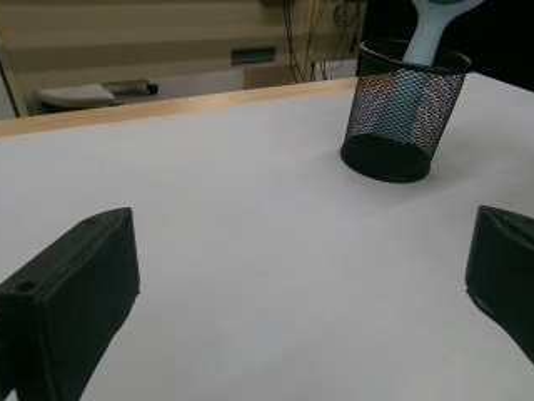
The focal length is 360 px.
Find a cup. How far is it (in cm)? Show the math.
Position in the image: (406, 97)
Edge pixels: (392, 180), (414, 64)
Apparent span = √((414 − 392)² + (180 − 64)²) = 118 px
Physical span ≈ 9.5 cm
Distance from the camera = focal length × physical span / apparent span = 360 × 9.5 / 118 = 29.0 cm
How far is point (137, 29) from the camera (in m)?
1.267
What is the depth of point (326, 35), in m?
1.596
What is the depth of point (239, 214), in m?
0.262
